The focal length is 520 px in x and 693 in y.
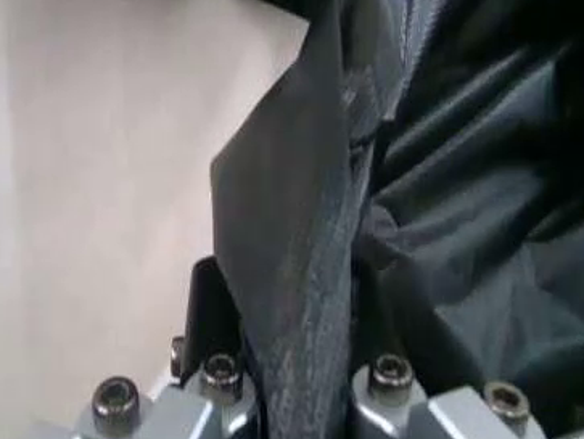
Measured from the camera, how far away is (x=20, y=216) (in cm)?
37.1

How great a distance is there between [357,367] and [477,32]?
0.348ft

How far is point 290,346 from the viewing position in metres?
0.096

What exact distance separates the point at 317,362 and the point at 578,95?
0.466 ft

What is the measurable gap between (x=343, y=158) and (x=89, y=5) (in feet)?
0.957

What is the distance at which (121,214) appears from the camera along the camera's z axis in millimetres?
401

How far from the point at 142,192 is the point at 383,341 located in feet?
1.083

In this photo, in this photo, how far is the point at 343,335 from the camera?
0.319 feet

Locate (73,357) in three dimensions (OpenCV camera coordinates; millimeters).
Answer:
(-191, 91, 432)

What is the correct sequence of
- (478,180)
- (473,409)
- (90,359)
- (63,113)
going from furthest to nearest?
(90,359) > (63,113) > (478,180) > (473,409)

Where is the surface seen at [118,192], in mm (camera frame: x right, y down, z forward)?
(-135, -16, 393)

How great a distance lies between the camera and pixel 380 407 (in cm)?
8.9

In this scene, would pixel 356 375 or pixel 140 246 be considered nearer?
pixel 356 375

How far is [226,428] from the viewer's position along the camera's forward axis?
0.290ft

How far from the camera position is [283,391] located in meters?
0.093

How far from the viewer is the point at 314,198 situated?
4.19 inches

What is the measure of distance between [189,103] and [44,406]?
0.808 ft

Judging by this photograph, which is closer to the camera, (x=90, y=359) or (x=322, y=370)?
(x=322, y=370)

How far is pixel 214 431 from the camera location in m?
0.083

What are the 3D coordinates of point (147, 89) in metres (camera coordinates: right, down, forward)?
(-0.106, -0.072, 0.374)

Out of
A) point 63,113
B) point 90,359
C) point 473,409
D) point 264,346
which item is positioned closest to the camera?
point 473,409

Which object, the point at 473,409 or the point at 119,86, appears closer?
the point at 473,409

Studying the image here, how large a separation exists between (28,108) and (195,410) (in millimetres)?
326
